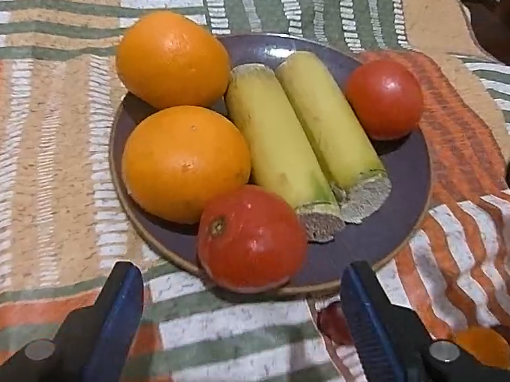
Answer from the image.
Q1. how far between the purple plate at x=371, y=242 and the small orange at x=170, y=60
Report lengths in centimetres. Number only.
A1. 14.2

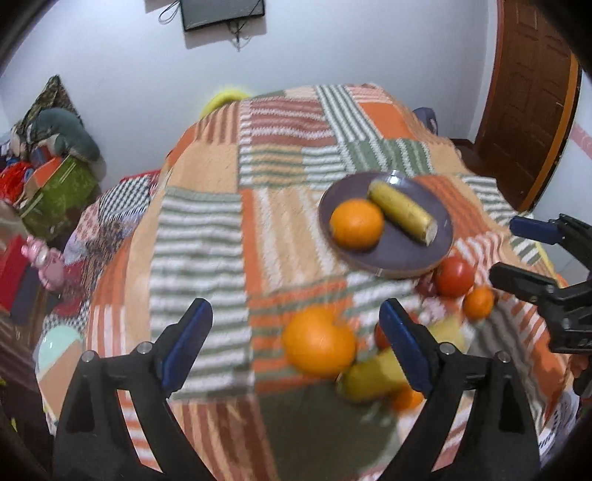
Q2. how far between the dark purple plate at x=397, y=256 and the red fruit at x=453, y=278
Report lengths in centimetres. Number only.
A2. 7.6

